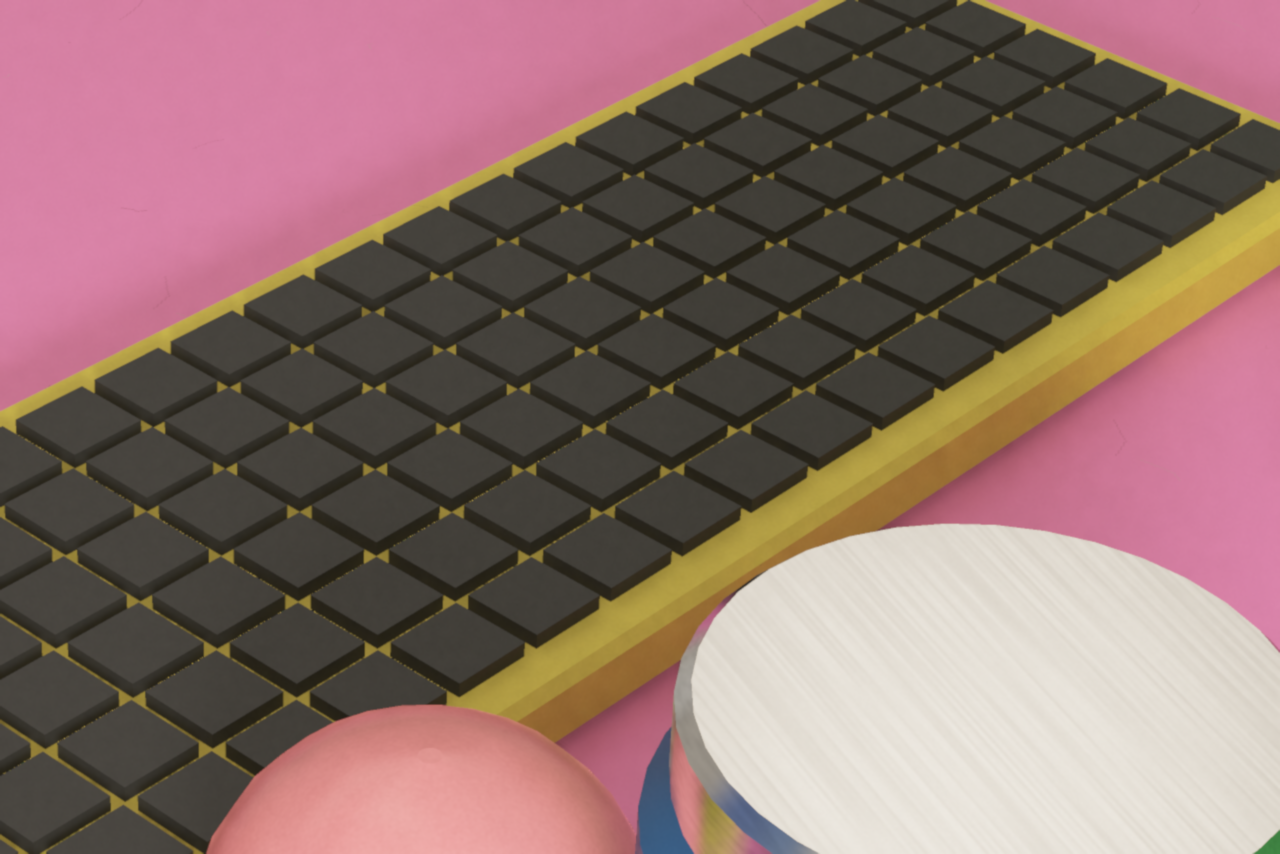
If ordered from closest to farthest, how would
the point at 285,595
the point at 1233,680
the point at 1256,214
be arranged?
the point at 1233,680 → the point at 285,595 → the point at 1256,214

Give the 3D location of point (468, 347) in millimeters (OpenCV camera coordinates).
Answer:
(-32, -15, 701)

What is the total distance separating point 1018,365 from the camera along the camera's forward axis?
2.333 ft

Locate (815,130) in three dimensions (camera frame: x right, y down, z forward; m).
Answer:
(0.037, -0.062, 0.778)

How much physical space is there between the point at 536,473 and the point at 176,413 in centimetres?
6.8

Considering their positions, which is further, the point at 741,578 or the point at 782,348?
the point at 782,348

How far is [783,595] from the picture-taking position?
0.463m

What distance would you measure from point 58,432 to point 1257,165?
263 millimetres

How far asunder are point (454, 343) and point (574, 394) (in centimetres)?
3.1

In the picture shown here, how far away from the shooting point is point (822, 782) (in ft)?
1.417

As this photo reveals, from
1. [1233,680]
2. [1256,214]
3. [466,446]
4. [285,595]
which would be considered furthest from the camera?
[1256,214]

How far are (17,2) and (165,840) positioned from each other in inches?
12.60

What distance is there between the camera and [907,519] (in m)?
0.690

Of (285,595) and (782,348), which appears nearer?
(285,595)

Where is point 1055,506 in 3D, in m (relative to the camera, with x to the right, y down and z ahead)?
(0.078, 0.015, 0.697)

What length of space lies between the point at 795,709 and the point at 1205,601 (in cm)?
5.8

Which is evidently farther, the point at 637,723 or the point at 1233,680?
the point at 637,723

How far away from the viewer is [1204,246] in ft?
2.468

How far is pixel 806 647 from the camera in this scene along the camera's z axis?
454 mm

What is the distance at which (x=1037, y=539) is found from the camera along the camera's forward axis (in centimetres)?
47.6

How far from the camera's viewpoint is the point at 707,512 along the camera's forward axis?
0.659 metres

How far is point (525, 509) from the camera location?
65.7 cm
